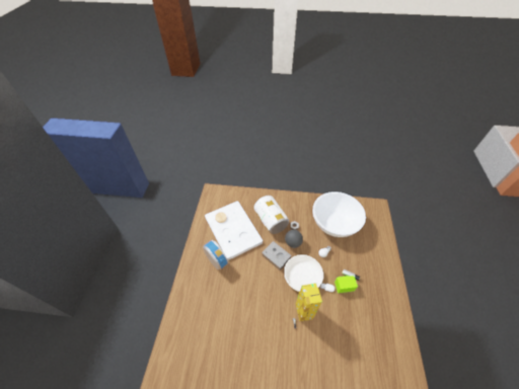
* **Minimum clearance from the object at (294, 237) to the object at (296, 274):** 0.03 m
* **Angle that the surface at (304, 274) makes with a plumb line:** 90 degrees
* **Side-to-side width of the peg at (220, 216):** 0.04 m
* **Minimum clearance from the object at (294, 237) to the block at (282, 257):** 0.02 m
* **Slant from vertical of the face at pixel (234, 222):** 90 degrees
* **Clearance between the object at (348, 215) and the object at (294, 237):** 0.06 m
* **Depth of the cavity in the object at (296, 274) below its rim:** 0.02 m
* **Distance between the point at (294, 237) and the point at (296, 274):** 0.11 m
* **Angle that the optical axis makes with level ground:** 51 degrees
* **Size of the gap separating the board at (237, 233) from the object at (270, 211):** 0.03 m
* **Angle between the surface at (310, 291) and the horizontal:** 0 degrees
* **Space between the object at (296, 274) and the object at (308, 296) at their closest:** 0.02 m
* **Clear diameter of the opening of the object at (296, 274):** 0.11 m
